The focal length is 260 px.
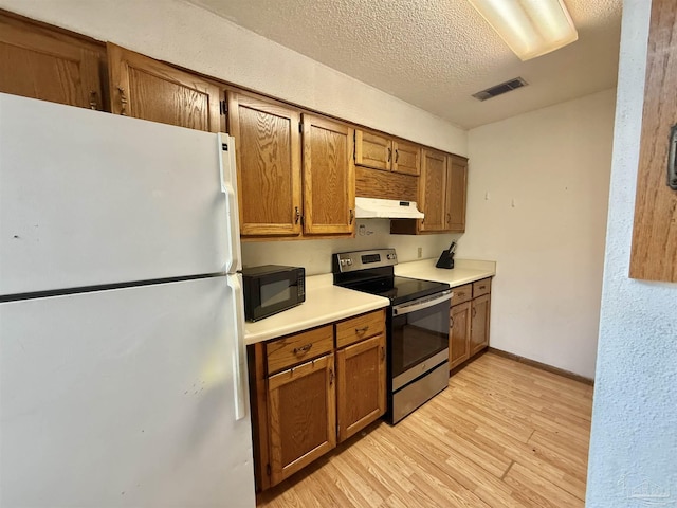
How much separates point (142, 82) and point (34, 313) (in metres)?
1.00

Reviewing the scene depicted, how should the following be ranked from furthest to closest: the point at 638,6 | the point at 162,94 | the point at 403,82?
the point at 403,82 → the point at 162,94 → the point at 638,6

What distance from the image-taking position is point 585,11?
1.34 metres

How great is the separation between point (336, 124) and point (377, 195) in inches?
24.5

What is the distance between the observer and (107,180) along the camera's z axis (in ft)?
2.58

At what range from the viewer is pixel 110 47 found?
1.07m

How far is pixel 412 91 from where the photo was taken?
84.0 inches

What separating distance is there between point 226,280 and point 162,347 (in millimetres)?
300

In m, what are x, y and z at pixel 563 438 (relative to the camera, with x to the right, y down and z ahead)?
(1.49, 1.22, 1.75)

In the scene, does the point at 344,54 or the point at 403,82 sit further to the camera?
the point at 403,82

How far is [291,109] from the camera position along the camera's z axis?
161cm

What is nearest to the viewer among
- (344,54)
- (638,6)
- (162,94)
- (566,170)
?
(638,6)

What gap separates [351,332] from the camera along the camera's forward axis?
1.60 metres

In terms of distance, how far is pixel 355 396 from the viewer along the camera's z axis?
5.50ft

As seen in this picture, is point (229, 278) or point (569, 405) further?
point (569, 405)

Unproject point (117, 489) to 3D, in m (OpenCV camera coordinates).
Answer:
(-0.71, 0.76, 0.86)

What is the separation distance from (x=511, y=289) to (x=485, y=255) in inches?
17.0

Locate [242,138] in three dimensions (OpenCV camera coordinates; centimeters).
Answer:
(-52, -62, 142)

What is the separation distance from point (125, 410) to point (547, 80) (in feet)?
10.2

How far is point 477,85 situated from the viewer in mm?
2035

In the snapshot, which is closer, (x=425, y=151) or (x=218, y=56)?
(x=218, y=56)

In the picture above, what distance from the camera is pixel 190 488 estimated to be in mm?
997

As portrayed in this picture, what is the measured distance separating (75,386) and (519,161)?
3.44m
